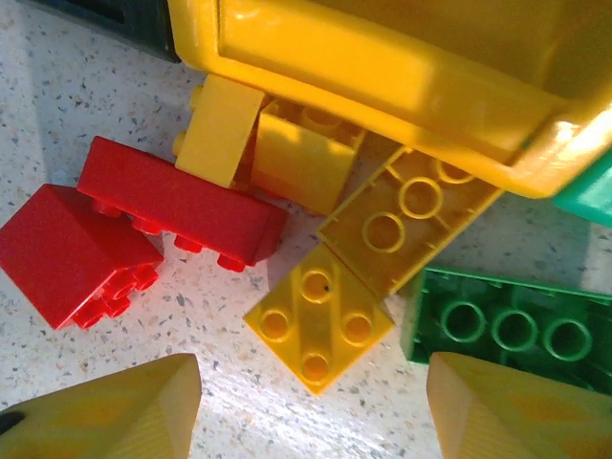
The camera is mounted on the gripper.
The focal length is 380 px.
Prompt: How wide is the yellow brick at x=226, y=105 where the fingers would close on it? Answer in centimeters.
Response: ~1.9 centimeters

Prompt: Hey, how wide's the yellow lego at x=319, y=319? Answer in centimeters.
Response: ~3.1 centimeters

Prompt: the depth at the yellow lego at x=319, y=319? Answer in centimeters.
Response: ~10.6 centimeters

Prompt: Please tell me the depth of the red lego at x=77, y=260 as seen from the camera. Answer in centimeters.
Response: ~12.1 centimeters

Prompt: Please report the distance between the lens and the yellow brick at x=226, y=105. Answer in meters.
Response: ~0.115 meters

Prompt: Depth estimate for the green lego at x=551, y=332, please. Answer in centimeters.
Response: ~11.6 centimeters

